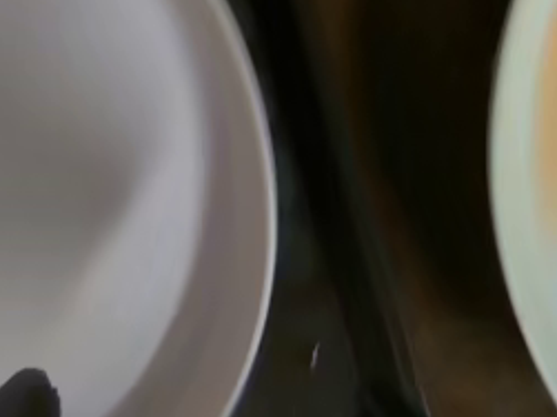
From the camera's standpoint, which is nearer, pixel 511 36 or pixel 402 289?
pixel 511 36

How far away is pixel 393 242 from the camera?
6.49 inches

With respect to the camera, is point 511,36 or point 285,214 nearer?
point 511,36

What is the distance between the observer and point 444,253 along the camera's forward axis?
164 millimetres

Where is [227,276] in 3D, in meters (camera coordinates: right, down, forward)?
(-0.012, 0.015, 0.161)

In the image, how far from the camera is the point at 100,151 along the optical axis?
15.7cm

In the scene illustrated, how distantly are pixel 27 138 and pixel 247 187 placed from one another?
0.05 meters

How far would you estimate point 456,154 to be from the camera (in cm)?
15.8

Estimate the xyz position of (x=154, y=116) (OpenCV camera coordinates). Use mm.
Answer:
(-27, -20, 154)

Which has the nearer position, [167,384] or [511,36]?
[511,36]

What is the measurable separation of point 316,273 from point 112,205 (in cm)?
4.9

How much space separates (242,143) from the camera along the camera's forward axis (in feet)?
0.50

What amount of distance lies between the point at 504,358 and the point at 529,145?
0.05 m

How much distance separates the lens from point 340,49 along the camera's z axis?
0.515 ft

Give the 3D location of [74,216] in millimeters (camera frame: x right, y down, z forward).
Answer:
(-46, 2, 160)

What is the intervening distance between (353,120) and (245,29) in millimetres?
31

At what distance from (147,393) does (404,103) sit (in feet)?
0.29

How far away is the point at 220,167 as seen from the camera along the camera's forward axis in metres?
0.16

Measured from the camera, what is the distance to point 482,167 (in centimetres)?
15.9

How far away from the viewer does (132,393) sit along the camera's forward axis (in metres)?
0.17

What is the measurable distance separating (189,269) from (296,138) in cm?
3.8
